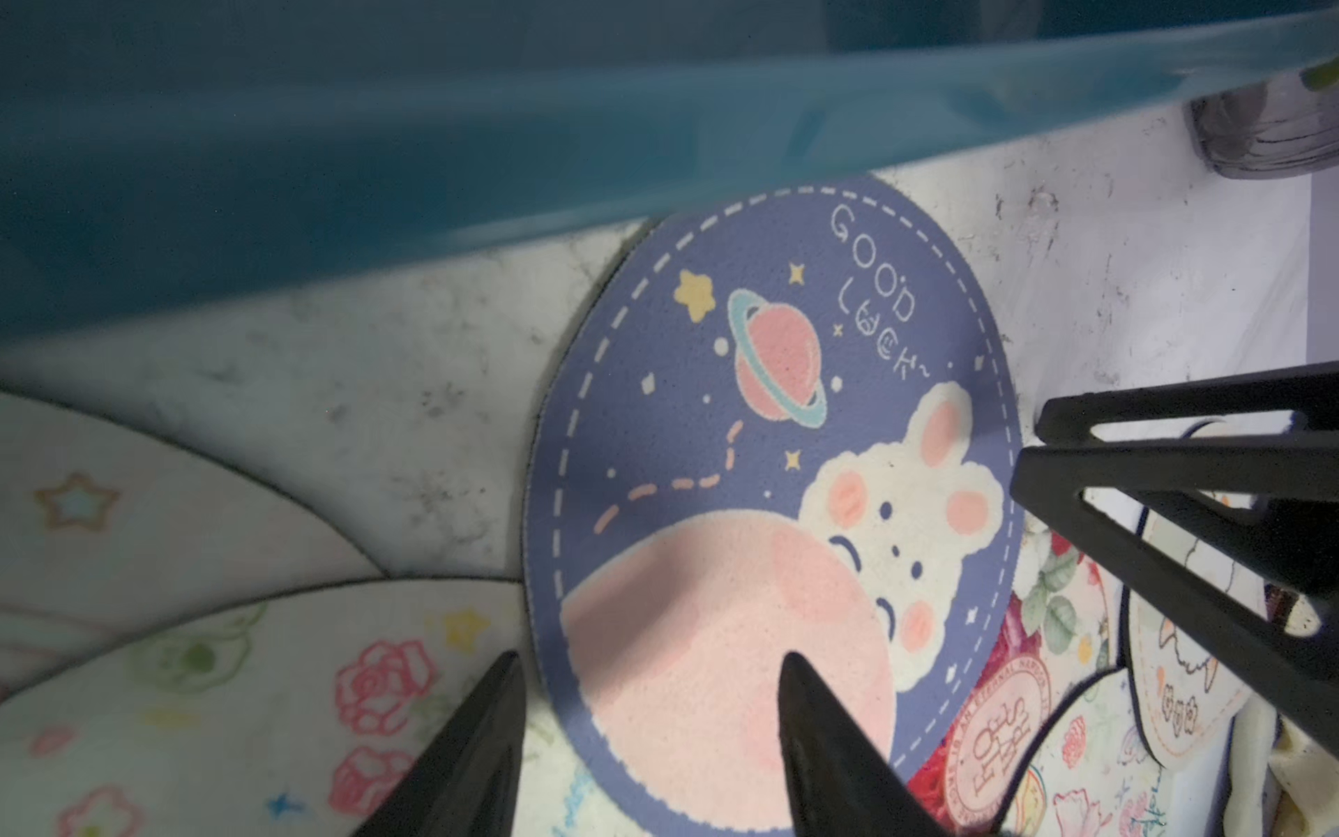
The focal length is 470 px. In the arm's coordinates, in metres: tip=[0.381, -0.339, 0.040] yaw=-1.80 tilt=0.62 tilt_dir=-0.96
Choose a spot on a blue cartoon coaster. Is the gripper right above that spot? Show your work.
Blue cartoon coaster: at (769, 501)
Going straight down, the gripper lands at: (629, 638)
Error right in the image ≈ 0.040 m
Error up in the image ≈ 0.027 m
Image right, in the arm's axes = (cos(yaw), sin(yaw)) = (cos(-1.80), sin(-1.80)) = (-0.227, -0.974)
Image up, in the arm's axes = (-sin(yaw), cos(yaw)) = (0.974, -0.227)
Move = error right × image right + error up × image up = 0.040 × (-0.227, -0.974) + 0.027 × (0.974, -0.227) = (0.017, -0.045) m
New position = tip + move = (0.381, -0.339) + (0.017, -0.045) = (0.398, -0.384) m
Distance to move = √(0.017² + (-0.045)²) = 0.048 m
Lined up (within 0.02 m)? 0.048 ≥ 0.02, so no
